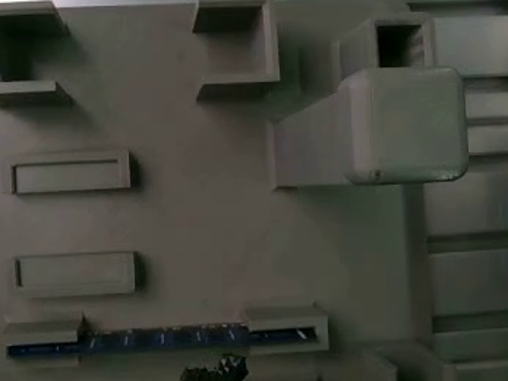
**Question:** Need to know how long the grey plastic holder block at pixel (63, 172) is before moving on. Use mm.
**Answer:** That's around 56 mm.

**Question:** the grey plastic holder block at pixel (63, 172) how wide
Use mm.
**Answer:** About 18 mm.

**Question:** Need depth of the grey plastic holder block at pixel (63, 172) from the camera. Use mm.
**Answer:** The depth is 266 mm.

